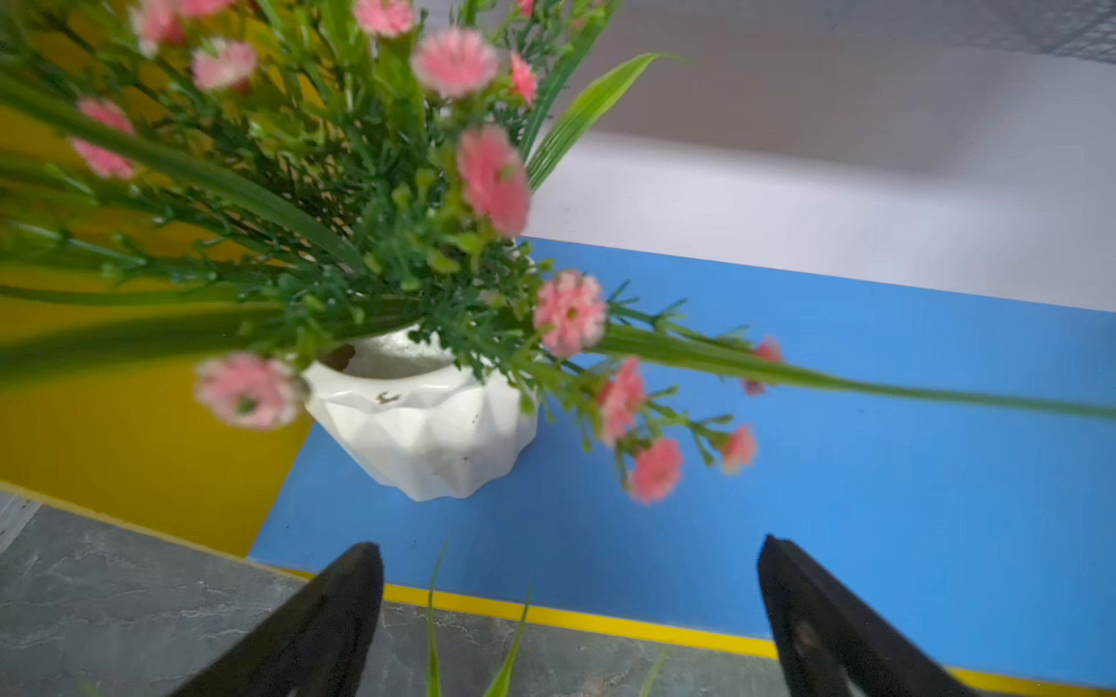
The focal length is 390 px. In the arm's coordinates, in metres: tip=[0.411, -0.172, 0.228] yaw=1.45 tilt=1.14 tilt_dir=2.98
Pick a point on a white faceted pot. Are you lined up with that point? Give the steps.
White faceted pot: pixel (422, 435)
Spot straight below the gripper: (547, 606)
Gap right in the picture ≈ -0.044 m
Gap up in the picture ≈ 0.038 m
Picture right, in the arm's axes = (cos(yaw), sin(yaw)) = (cos(1.45), sin(1.45)) = (0.121, 0.993)
Picture up, in the arm's axes = (-sin(yaw), cos(yaw)) = (-0.993, 0.121)
Move = gap right · picture right + gap up · picture up = -0.044 · (0.121, 0.993) + 0.038 · (-0.993, 0.121) = (-0.043, -0.039) m
Target = tip + move = (0.411, -0.172) + (-0.043, -0.039) = (0.368, -0.211) m
Length of the move = √((-0.043)² + (-0.039)²) = 0.058 m
Lined up (within 0.02 m)? 0.058 ≥ 0.02, so no
